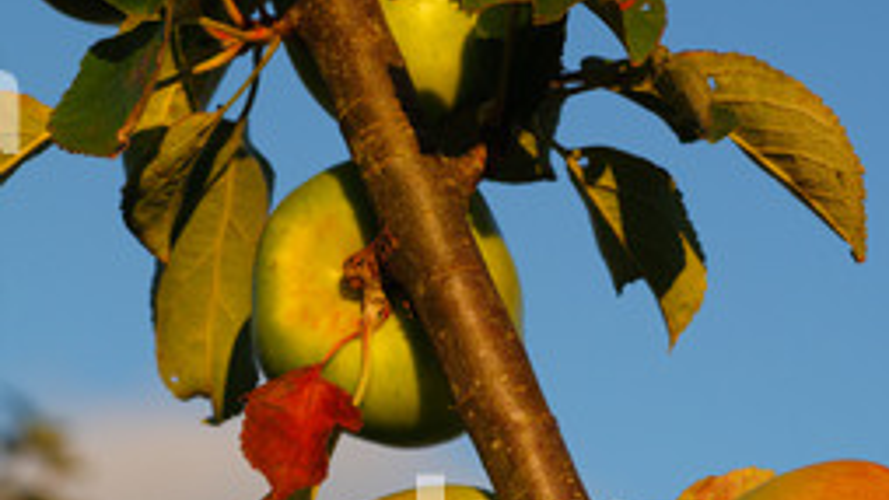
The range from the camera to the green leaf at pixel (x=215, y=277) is 68.4 cm.
